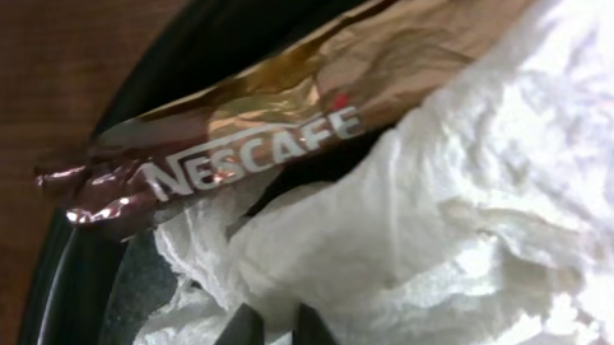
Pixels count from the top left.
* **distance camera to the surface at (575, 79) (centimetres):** 6.7
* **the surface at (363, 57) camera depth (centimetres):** 9.4
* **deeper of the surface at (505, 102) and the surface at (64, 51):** surface at (64, 51)
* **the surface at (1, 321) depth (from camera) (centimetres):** 15.1
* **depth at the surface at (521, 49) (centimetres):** 6.8
